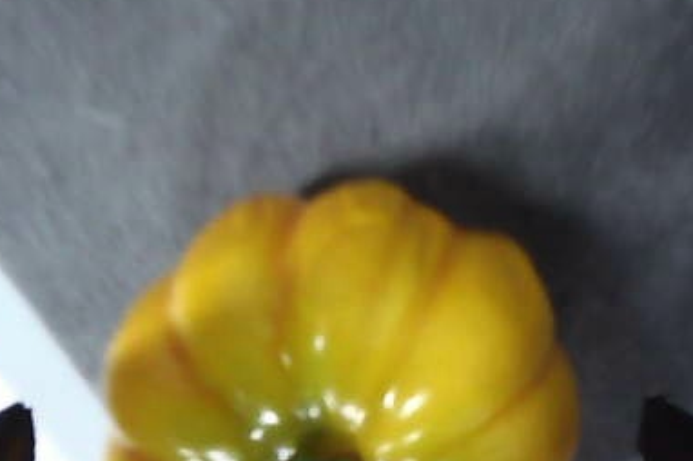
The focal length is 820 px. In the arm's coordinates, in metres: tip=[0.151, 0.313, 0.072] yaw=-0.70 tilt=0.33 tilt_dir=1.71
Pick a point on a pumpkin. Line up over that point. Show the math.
Pumpkin: pixel (351, 425)
Spot straight below the gripper: (342, 428)
Offset right in the picture: about 0.002 m
Offset up in the picture: about 0.003 m
Picture right, in the arm's axes = (cos(yaw), sin(yaw)) = (cos(-0.70), sin(-0.70)) = (0.765, -0.644)
Picture up, in the arm's axes = (-sin(yaw), cos(yaw)) = (0.644, 0.765)
Move = offset right * picture right + offset up * picture up = 0.002 * (0.765, -0.644) + 0.003 * (0.644, 0.765) = (0.003, 0.001) m
Goal = tip + move = (0.151, 0.313) + (0.003, 0.001) = (0.154, 0.314) m
Length of the move = sqrt(0.003^2 + 0.001^2) = 0.003 m
Already lined up (within 0.02 m)? 0.003 < 0.02, so yes
